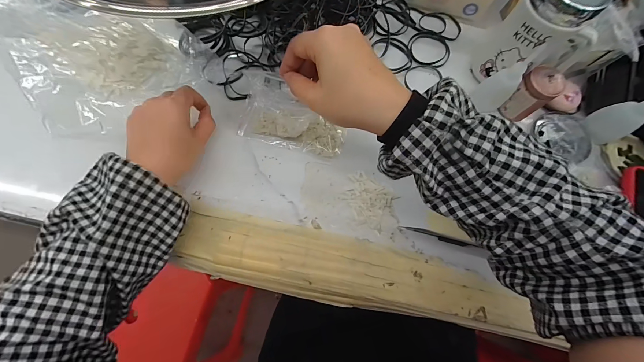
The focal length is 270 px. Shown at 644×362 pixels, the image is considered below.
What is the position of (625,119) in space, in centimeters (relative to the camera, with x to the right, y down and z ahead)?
(40.2, -8.2, 36.4)

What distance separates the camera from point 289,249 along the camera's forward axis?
1.049ft

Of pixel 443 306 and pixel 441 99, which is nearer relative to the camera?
pixel 441 99

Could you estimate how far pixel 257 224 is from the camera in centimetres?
33.1

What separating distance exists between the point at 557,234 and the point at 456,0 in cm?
38.6

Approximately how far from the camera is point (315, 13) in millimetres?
384

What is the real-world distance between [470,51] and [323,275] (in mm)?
408

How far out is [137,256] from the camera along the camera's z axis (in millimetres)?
266

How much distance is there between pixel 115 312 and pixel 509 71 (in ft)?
1.752

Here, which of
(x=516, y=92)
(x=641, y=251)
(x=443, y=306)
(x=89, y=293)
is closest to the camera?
(x=641, y=251)

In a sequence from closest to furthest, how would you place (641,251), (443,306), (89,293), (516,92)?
(641,251)
(89,293)
(443,306)
(516,92)

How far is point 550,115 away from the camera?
1.272 ft

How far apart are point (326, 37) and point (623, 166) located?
0.460 m

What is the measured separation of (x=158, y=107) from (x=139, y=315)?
498 millimetres

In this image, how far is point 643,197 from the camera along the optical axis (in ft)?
1.338

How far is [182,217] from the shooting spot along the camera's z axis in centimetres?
28.4

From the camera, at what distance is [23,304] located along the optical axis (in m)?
0.222

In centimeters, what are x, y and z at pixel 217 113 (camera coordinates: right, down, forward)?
(-14.1, -9.2, 37.2)

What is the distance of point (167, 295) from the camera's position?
0.586 metres

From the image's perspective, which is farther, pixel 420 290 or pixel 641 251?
pixel 420 290

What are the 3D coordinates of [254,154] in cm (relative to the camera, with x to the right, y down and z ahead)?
(-8.9, -3.5, 35.9)

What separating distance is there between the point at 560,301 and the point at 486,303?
12.9cm

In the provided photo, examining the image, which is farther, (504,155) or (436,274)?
(436,274)
